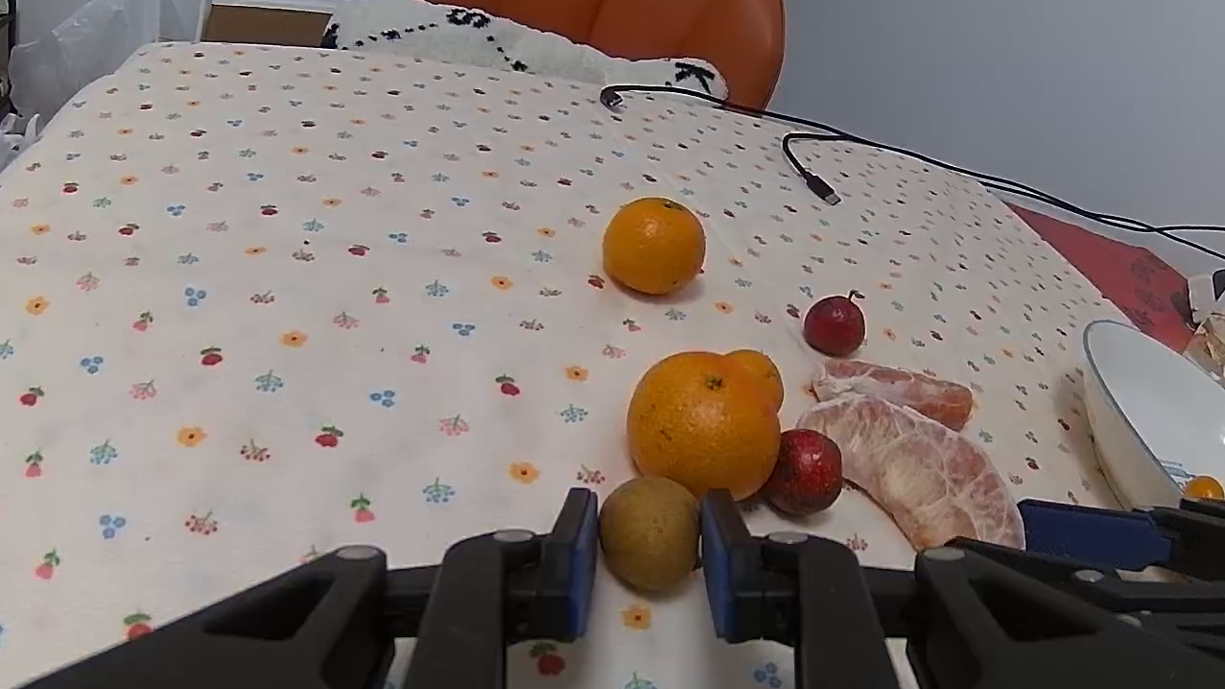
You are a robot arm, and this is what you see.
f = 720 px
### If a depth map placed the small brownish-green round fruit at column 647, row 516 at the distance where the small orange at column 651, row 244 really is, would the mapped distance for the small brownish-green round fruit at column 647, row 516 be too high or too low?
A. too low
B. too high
B.

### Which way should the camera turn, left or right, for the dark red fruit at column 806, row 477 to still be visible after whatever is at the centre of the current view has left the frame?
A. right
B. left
A.

